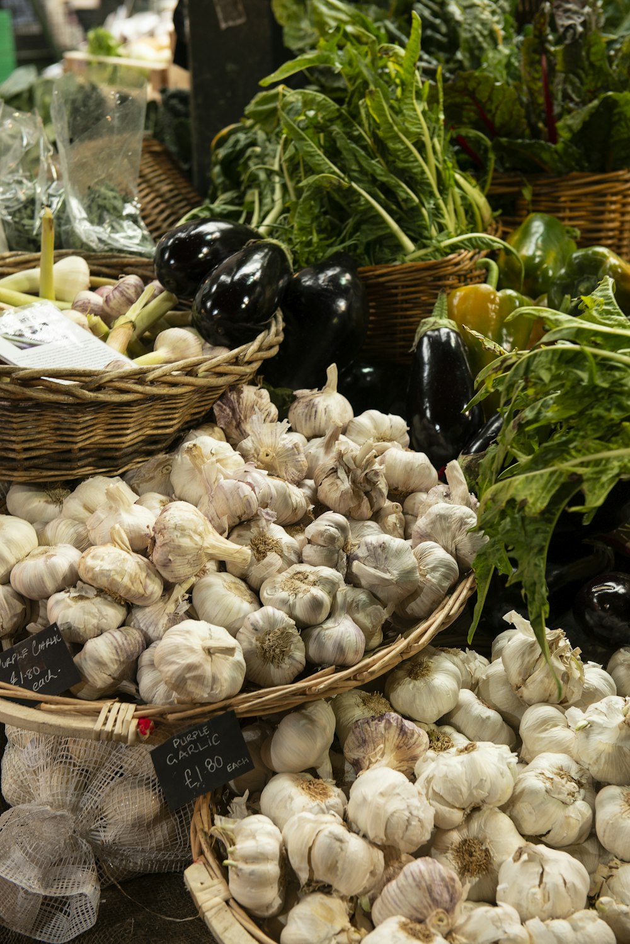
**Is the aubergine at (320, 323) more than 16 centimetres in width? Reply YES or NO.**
NO

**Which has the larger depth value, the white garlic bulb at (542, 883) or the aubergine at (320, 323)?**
the aubergine

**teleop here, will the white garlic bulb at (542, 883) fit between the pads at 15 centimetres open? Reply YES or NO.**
YES

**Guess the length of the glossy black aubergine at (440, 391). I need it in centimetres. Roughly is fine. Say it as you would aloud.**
seventeen centimetres

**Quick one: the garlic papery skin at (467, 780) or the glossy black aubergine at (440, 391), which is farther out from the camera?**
the glossy black aubergine

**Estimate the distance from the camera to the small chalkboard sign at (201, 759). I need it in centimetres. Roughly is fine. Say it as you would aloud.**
ninety-five centimetres

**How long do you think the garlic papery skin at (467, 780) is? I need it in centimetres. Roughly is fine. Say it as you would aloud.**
seven centimetres

